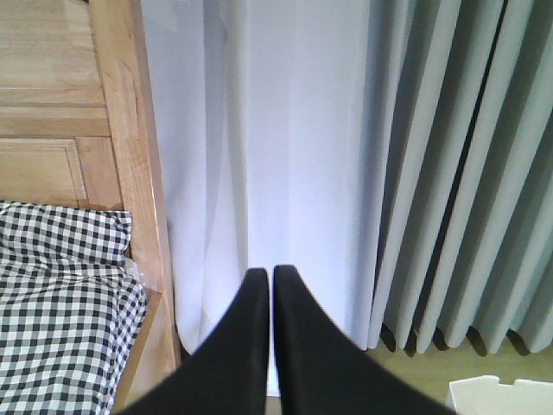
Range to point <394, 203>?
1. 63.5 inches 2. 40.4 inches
2
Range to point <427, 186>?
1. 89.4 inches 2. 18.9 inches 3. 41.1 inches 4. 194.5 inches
3
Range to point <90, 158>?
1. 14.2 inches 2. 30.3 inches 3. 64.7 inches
2
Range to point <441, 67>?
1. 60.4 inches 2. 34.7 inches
2
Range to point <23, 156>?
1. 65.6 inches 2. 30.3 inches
2
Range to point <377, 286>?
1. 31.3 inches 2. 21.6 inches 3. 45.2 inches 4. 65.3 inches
3
